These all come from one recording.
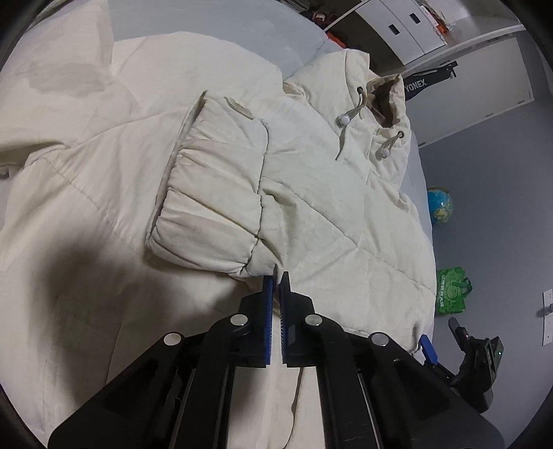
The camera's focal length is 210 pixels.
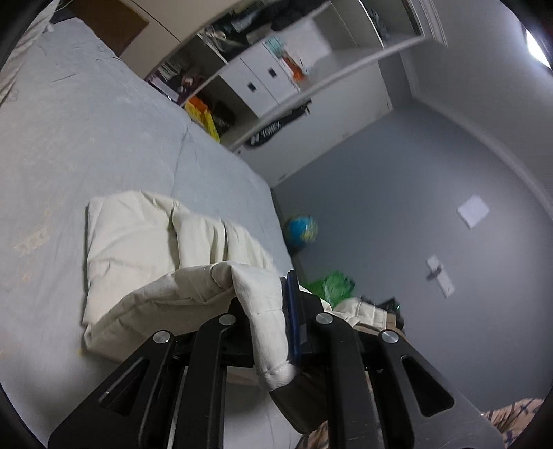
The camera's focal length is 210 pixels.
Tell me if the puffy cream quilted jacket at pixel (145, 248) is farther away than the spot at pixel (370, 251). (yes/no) No.
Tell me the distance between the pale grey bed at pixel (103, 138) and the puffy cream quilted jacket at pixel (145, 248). About 30.0 cm.
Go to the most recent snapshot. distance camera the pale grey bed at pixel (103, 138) About 33.4 cm.
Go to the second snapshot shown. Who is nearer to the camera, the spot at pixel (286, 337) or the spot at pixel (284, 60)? The spot at pixel (286, 337).
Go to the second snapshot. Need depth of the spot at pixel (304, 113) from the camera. About 192.6 cm.
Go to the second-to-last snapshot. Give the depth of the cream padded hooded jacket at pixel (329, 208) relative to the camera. About 18.7 cm.
